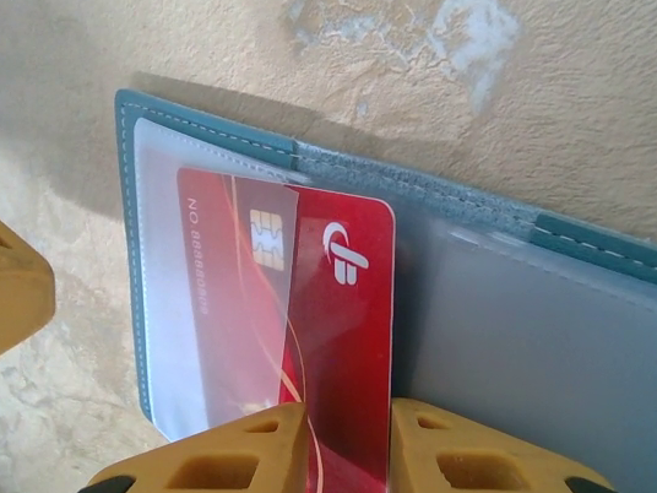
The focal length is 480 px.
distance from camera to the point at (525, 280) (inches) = 2.9
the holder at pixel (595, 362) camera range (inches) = 2.7
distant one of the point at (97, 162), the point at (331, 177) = point at (97, 162)
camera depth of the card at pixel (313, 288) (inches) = 3.4
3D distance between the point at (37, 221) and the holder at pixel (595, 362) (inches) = 7.1
